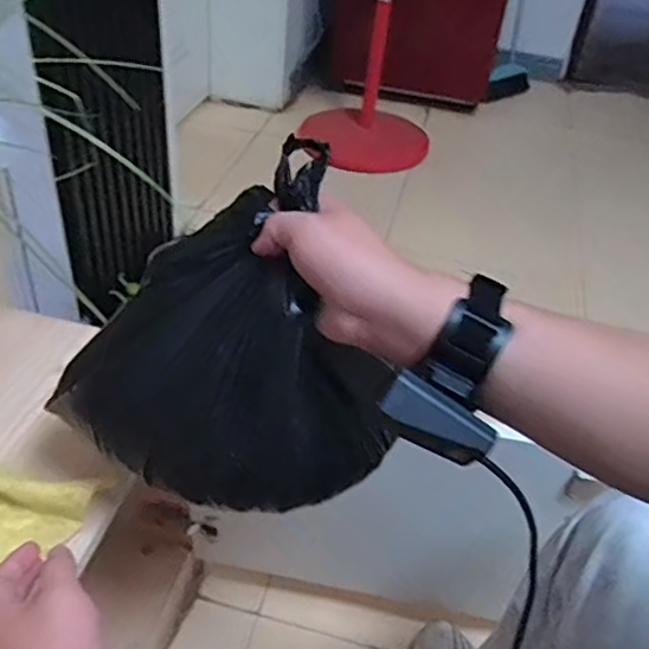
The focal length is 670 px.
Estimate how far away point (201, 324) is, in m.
0.39
